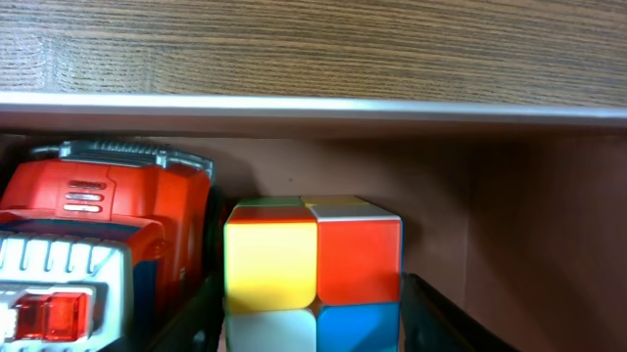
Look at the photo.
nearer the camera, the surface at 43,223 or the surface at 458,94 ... surface at 43,223
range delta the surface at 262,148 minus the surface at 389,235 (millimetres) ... 45
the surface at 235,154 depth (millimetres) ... 133
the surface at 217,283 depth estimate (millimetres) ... 89
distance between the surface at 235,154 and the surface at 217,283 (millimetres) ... 60
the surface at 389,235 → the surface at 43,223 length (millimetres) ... 87
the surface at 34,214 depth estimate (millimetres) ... 78
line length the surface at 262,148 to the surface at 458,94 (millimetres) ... 92
